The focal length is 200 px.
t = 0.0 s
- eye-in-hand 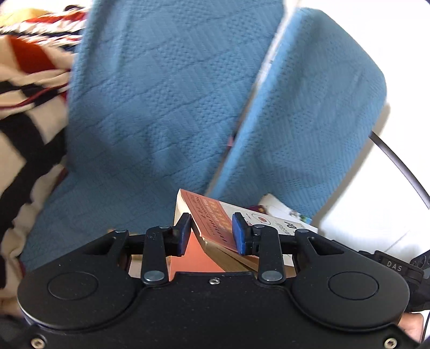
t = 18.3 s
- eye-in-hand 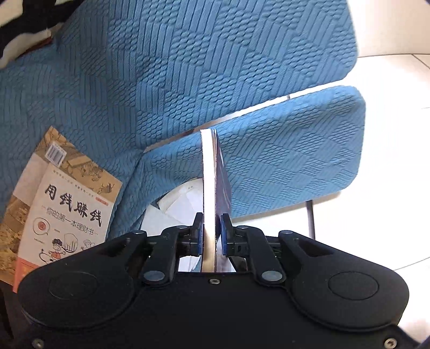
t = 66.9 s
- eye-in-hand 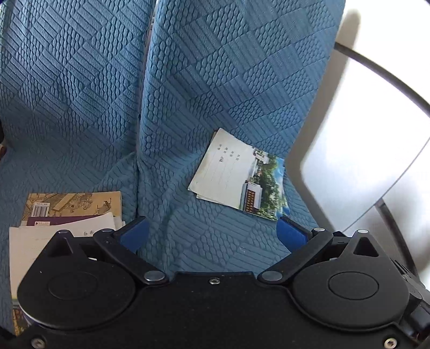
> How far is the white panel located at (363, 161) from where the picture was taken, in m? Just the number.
0.38
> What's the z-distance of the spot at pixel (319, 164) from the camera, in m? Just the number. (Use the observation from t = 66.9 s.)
0.51
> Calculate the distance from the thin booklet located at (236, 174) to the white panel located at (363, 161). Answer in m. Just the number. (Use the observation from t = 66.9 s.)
0.30
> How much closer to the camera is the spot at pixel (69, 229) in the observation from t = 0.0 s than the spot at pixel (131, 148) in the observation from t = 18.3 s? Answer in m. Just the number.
0.13
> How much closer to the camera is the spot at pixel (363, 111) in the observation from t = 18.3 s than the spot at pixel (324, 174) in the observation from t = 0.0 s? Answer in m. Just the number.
0.16
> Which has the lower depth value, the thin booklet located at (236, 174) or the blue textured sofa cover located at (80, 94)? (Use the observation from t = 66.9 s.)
blue textured sofa cover
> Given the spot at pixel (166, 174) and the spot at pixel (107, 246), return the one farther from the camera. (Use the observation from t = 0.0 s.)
spot at pixel (166, 174)
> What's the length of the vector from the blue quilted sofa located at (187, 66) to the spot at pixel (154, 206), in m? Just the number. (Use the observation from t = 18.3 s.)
0.32
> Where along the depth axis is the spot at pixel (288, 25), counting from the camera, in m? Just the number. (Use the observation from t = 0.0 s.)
0.28
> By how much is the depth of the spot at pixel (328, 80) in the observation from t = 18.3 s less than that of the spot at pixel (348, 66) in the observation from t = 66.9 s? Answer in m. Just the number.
0.07
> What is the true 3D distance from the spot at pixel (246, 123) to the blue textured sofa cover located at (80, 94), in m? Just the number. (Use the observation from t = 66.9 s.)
0.35
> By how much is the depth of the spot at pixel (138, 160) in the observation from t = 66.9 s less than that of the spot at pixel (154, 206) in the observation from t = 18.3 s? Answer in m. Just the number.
0.09
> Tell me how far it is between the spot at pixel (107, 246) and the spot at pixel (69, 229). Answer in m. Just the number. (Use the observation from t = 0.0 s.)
0.32
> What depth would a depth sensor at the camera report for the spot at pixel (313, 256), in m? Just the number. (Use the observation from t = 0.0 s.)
0.07
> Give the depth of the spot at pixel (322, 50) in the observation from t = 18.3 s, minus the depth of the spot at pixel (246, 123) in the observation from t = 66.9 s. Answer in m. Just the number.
-0.16
